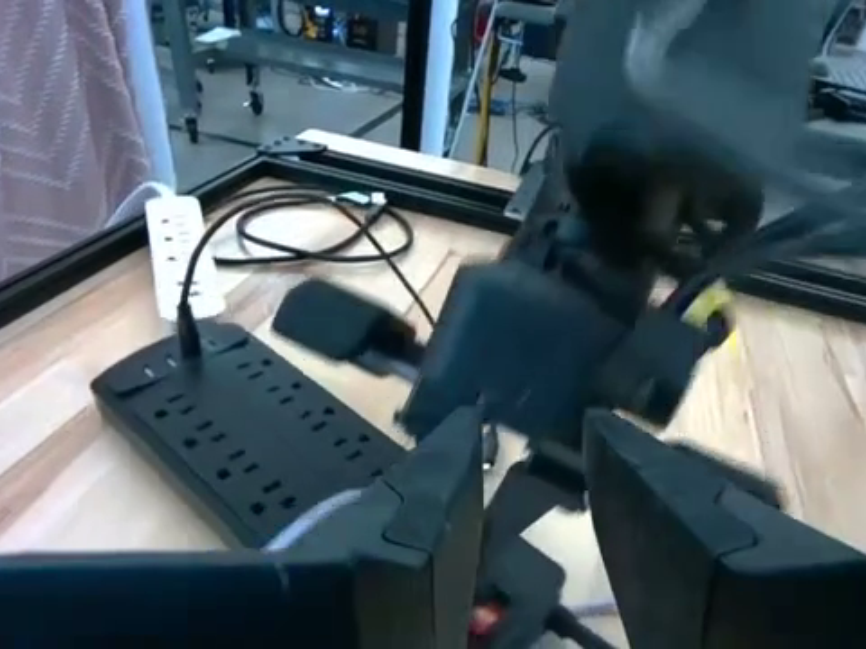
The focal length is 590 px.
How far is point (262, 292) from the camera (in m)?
0.485
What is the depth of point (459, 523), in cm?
7.3
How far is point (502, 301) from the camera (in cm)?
15.4
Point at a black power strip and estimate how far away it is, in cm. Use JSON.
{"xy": [257, 442], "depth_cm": 31.9}
